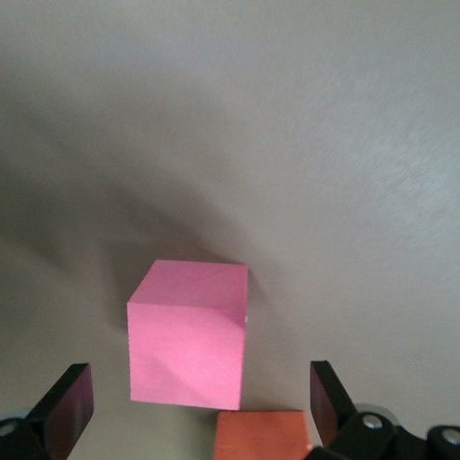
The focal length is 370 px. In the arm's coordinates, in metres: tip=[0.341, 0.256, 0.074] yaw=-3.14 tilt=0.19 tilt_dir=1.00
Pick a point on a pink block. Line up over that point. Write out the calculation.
Pink block: pixel (189, 306)
Spot straight below the gripper: (207, 346)
Gap right in the picture ≈ -0.008 m
Gap up in the picture ≈ 0.021 m
Picture right, in the arm's axes = (cos(yaw), sin(yaw)) = (cos(-3.14), sin(-3.14)) = (-1.000, -0.002)
Picture up, in the arm's axes = (-sin(yaw), cos(yaw)) = (0.002, -1.000)
Move = gap right × picture right + gap up × picture up = -0.008 × (-1.000, -0.002) + 0.021 × (0.002, -1.000) = (0.008, -0.021) m
New position = tip + move = (0.341, 0.256) + (0.008, -0.021) = (0.349, 0.235) m
Length of the move = √(0.008² + (-0.021)²) = 0.022 m
Lined up to begin with (within 0.02 m)? 0.022 ≥ 0.02, so no
